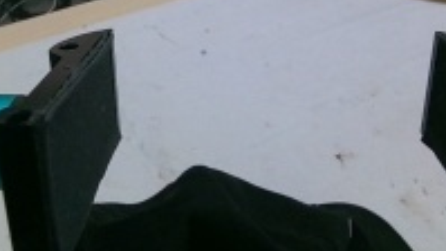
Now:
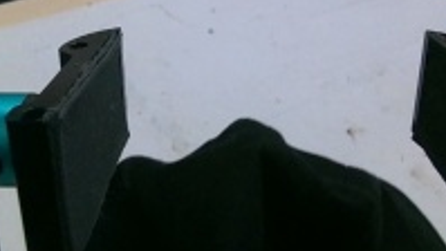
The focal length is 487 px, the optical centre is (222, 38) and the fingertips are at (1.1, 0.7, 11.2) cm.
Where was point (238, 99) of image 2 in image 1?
[227, 124]
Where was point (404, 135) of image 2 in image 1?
[395, 160]
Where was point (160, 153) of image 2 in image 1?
[143, 182]
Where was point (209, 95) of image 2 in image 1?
[198, 119]
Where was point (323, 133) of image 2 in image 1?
[312, 158]
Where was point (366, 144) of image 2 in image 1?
[355, 170]
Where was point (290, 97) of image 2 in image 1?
[279, 121]
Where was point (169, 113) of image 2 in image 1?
[157, 138]
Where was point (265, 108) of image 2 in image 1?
[253, 133]
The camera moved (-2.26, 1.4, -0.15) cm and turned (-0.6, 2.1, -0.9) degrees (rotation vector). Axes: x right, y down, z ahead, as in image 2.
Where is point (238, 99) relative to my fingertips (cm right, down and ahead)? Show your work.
Match in image 1: (227, 124)
Lens distortion: small
With the camera's turn undone = (227, 124) rotated by (0.6, -2.1, 0.9) degrees = (208, 119)
Disparity in x = 208 - 238 = -30 px
Pixels from centre = 208 - 222 = -14 px
Depth = (focal length * move right - pixels from centre * move ahead) / disparity = (487 * (-2.26) - (-14) * (-0.15)) / (-30) = (-1100.62 - 2.1) / (-30) = -1102.72 / (-30) = 36.8 cm
Right of the camera = (x - centre x) * depth / focal length = (238 - 222) * 36.8 / 487 = 1.2 cm
Down from the camera = (y - centre y) * depth / focal length = (99 - 38) * 36.8 / 487 = 4.6 cm
From the fingertips = (right, down, depth) - fingertips = (1.2, 4.6, 36.8) - (1.1, 0.7, 11.2) = (0.1, 3.9, 25.6) cm
Between the fingers? no
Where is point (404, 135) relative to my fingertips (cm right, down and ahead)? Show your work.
Match in image 1: (395, 160)
Lens distortion: small
With the camera's turn undone = (395, 160) rotated by (0.6, -2.1, 0.9) degrees = (373, 156)
Disparity in x = 373 - 404 = -31 px
Pixels from centre = 373 - 222 = 151 px
Depth = (focal length * move right - pixels from centre * move ahead) / disparity = (487 * (-2.26) - 151 * (-0.15)) / (-31) = (-1100.62 - (-22.65)) / (-31) = -1077.97 / (-31) = 34.8 cm
Right of the camera = (x - centre x) * depth / focal length = (404 - 222) * 34.8 / 487 = 13.0 cm
Down from the camera = (y - centre y) * depth / focal length = (135 - 38) * 34.8 / 487 = 6.9 cm
From the fingertips = (right, down, depth) - fingertips = (13.0, 6.9, 34.8) - (1.1, 0.7, 11.2) = (11.9, 6.2, 23.6) cm
Between the fingers? no
